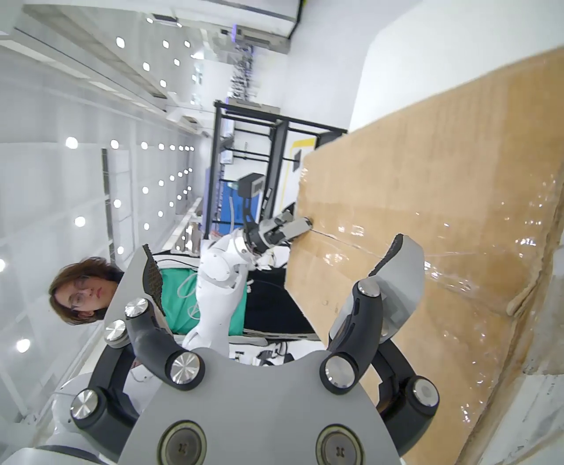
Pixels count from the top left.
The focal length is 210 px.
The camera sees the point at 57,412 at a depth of 0.32 meters.
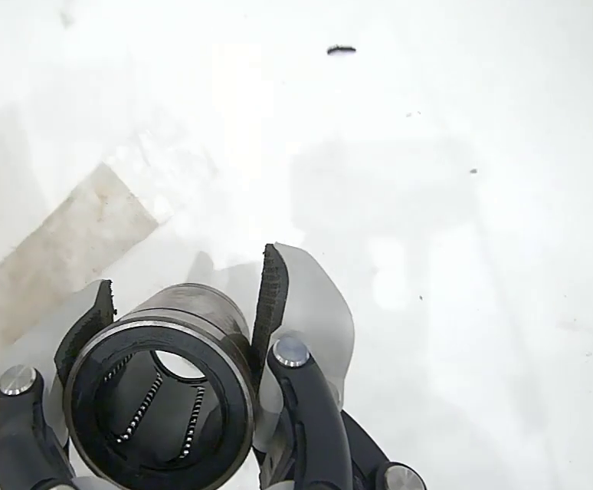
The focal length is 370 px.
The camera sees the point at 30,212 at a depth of 0.19 meters.
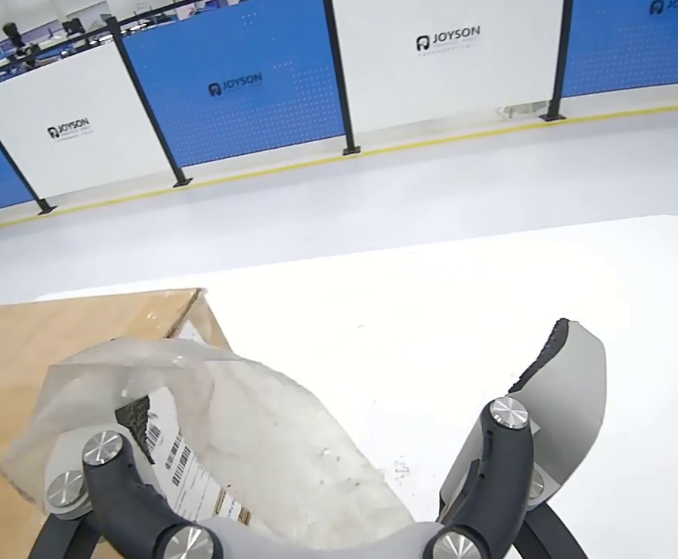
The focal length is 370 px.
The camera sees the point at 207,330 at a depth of 0.24 meters.
